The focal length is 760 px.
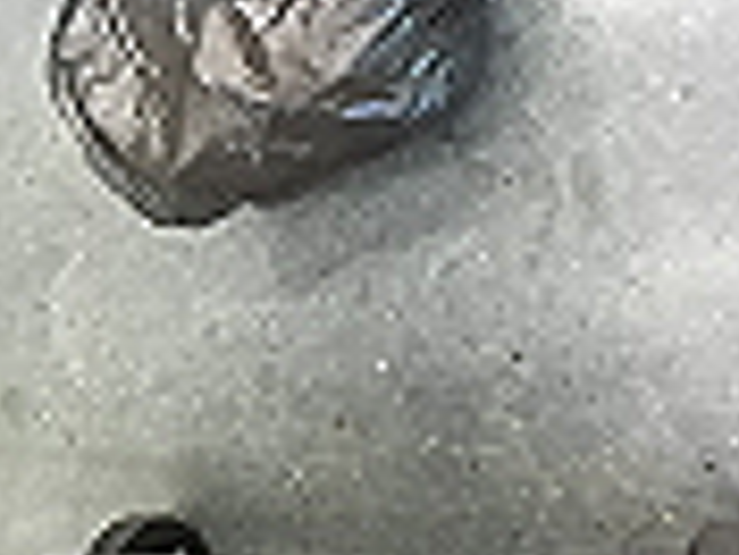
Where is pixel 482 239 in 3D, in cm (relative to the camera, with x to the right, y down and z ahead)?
(9.5, -3.2, 63.9)

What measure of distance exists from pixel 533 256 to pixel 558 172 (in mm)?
70

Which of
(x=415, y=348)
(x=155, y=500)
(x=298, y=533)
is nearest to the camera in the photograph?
(x=415, y=348)

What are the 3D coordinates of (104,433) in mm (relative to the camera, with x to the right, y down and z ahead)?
(-319, 188, 918)

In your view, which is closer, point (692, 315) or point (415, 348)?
point (692, 315)

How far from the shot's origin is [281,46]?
19.54 inches

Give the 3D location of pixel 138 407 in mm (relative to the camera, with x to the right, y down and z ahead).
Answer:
(-268, 151, 882)

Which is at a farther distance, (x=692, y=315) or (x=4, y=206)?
(x=4, y=206)

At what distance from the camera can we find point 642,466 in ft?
1.89

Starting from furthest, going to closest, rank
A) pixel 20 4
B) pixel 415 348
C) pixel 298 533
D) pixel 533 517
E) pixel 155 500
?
1. pixel 20 4
2. pixel 155 500
3. pixel 298 533
4. pixel 415 348
5. pixel 533 517

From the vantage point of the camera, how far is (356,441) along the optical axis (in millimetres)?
717

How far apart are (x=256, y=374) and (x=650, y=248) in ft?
1.34

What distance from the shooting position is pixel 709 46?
54.1 cm

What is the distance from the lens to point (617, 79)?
575 millimetres

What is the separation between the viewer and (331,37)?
48.8cm

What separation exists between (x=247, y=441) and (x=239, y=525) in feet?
0.30

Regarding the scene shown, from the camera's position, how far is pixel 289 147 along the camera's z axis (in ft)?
1.79

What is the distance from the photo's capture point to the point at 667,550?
0.57m

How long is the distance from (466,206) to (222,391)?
341 millimetres

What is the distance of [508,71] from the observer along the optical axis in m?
0.62

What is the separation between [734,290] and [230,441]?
513 mm

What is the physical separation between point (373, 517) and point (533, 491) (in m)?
0.16

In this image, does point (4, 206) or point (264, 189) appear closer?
point (264, 189)
